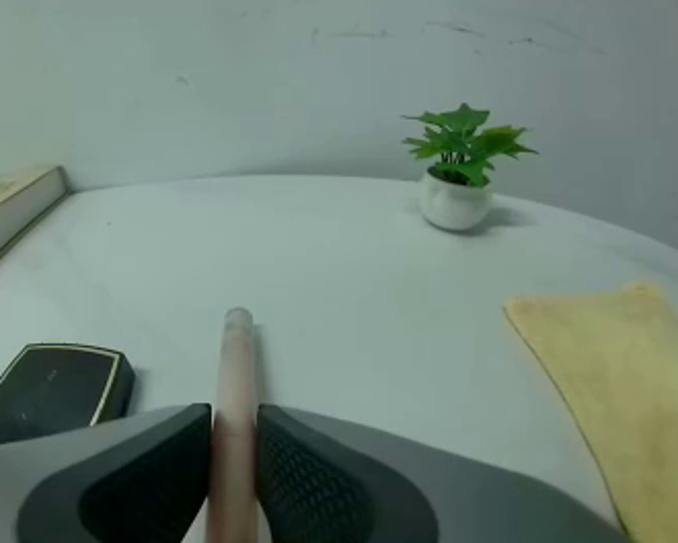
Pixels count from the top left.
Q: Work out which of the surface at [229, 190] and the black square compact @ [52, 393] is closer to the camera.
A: the black square compact @ [52, 393]
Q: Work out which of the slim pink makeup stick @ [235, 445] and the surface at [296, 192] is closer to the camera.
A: the slim pink makeup stick @ [235, 445]
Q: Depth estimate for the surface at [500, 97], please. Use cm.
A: 40 centimeters
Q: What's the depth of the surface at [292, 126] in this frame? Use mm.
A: 360 millimeters
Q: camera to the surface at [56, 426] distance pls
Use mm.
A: 83 millimeters
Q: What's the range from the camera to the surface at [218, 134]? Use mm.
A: 342 millimeters
